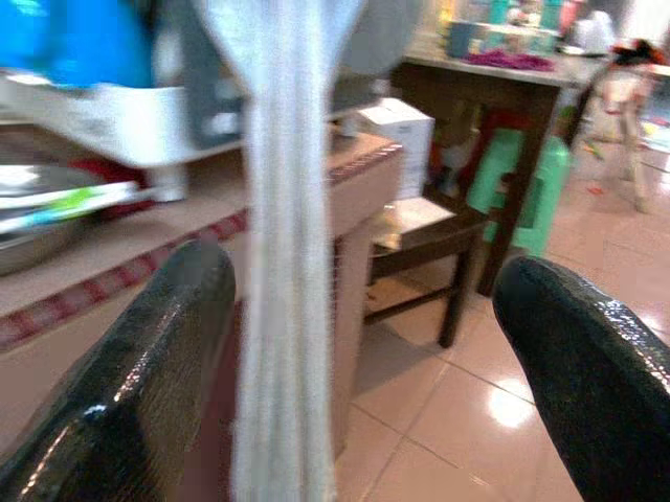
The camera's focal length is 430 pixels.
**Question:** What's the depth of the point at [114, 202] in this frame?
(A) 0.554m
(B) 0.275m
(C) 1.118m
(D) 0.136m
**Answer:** (B)

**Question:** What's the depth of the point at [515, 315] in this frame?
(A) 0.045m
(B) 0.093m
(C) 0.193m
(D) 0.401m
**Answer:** (B)

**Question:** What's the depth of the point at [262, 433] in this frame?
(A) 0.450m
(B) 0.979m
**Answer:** (A)

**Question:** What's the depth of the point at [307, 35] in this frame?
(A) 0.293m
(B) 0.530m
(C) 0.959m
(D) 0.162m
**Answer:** (A)

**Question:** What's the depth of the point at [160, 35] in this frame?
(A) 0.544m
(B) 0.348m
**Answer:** (B)

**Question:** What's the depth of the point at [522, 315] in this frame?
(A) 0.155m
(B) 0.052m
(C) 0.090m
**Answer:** (C)

